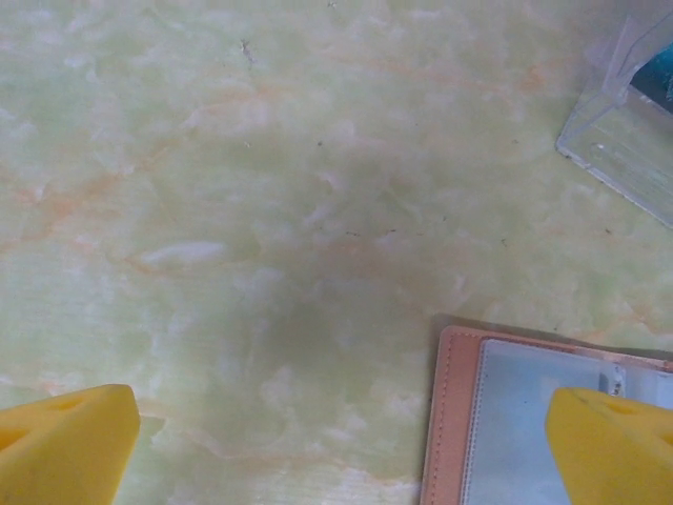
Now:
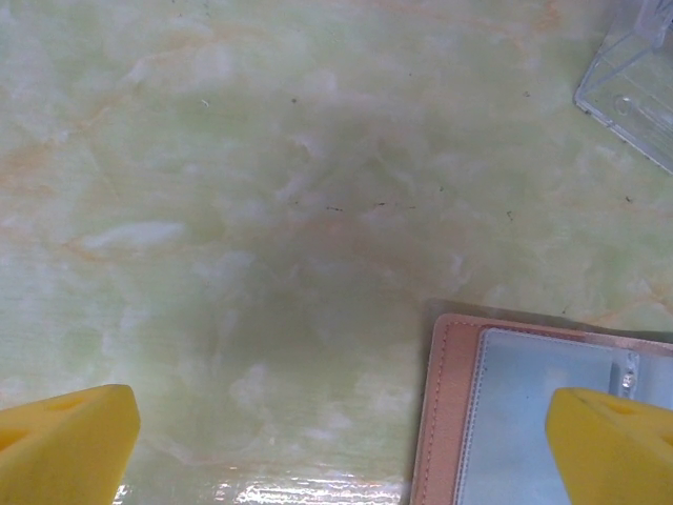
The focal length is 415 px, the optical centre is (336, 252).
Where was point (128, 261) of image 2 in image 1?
[177, 274]
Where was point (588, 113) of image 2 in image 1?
[568, 157]
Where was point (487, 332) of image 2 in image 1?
[487, 343]
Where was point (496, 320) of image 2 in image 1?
[495, 334]
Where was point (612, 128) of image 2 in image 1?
[590, 170]
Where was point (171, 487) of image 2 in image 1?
[205, 478]
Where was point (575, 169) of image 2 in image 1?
[560, 204]
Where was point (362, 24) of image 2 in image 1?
[376, 84]
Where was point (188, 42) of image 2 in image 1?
[235, 96]
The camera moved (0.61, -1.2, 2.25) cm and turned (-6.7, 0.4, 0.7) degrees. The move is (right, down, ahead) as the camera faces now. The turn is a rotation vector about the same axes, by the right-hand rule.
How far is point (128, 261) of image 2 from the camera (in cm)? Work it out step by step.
Same point in image 1: (177, 274)
Lens distortion: small
Without the rotation = (177, 274) rotated by (6.7, -0.4, -0.7) degrees = (174, 227)
Disparity in x = 174 - 128 = 46 px
Pixels from centre = 174 - 336 = -162 px
Depth = (focal length × move right - pixels from centre × move ahead) / disparity = (415 × 0.61 - (-162) × 2.25) / 46 = (253.15 - (-364.5)) / 46 = 617.65 / 46 = 13.4 cm
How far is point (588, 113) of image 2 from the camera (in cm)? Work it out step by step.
Same point in image 1: (568, 157)
Lens distortion: small
Without the rotation = (568, 157) rotated by (6.7, -0.4, -0.7) degrees = (571, 102)
Disparity in x = 571 - 588 = -17 px
Pixels from centre = 571 - 336 = 235 px
Depth = (focal length × move right - pixels from centre × move ahead) / disparity = (415 × 0.61 - 235 × 2.25) / (-17) = (253.15 - 528.75) / (-17) = -275.6 / (-17) = 16.2 cm
